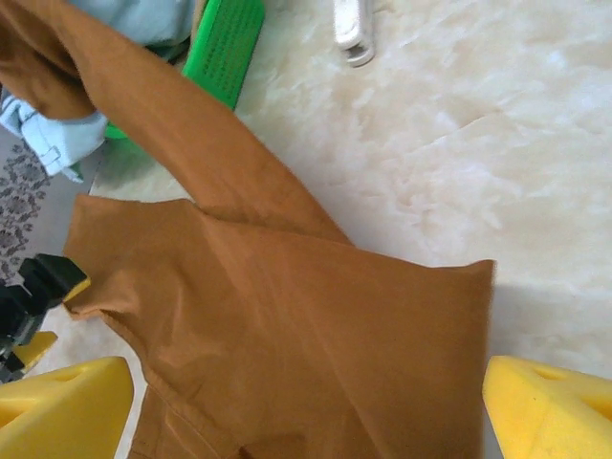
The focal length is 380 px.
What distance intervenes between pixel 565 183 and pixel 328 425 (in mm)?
236

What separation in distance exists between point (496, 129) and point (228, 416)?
325 mm

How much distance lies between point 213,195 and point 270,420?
0.188 meters

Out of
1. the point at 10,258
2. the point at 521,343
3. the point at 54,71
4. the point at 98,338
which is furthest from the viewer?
the point at 10,258

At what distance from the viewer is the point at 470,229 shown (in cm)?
27.5

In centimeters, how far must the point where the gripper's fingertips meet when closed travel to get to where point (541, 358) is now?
20.2

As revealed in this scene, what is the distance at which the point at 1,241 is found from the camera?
60.5 cm

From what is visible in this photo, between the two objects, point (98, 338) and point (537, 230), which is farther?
point (98, 338)

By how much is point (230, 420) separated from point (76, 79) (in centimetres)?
38.6

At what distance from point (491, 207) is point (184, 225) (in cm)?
32.2

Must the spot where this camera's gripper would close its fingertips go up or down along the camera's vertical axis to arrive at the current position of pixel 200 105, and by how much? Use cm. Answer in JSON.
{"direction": "up", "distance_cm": 12.5}

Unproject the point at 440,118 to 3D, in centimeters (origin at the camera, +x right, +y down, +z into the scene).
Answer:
(11.3, -9.7, 31.5)

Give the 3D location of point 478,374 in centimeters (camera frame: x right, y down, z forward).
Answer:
(7.8, 6.4, 16.9)

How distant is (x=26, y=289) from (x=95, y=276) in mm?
101

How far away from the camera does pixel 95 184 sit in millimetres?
638

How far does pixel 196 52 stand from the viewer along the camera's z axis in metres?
0.387

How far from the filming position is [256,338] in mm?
335

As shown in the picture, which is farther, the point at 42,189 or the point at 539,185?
the point at 42,189

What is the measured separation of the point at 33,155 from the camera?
2.094ft

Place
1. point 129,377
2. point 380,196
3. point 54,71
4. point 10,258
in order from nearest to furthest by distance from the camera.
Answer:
point 129,377 < point 380,196 < point 54,71 < point 10,258

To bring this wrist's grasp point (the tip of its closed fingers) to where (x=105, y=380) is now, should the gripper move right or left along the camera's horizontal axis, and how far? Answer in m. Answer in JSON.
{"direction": "left", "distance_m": 0.045}

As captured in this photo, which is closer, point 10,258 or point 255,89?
point 255,89

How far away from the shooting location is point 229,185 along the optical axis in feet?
0.925

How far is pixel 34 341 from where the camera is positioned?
467mm

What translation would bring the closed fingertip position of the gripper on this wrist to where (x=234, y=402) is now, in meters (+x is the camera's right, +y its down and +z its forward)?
(-0.063, 0.113, 0.236)

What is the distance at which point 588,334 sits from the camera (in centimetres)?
21.9

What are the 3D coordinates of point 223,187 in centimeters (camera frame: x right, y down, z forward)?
(-6.3, -3.5, 28.7)
